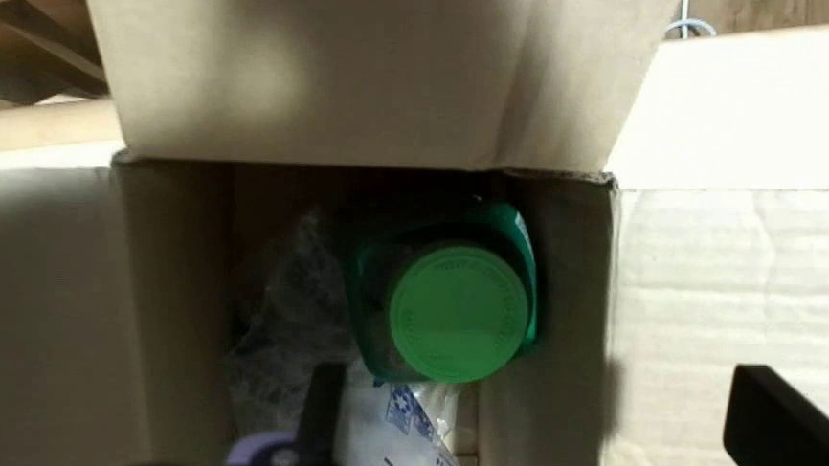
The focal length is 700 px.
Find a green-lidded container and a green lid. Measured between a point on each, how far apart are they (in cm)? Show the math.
Green-lidded container: pixel (439, 267), depth ≈ 26.6 cm
Green lid: pixel (457, 313), depth ≈ 27.0 cm
Gap across the image ≈ 1.9 cm
Depth gap = 27.0 - 26.6 = 0.4 cm
Total distance = √(gap across the image² + depth gap²) = √(1.9² + 0.4²) = 1.9 cm
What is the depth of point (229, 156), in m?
0.233
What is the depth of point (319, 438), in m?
0.124
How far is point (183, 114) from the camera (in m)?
0.219
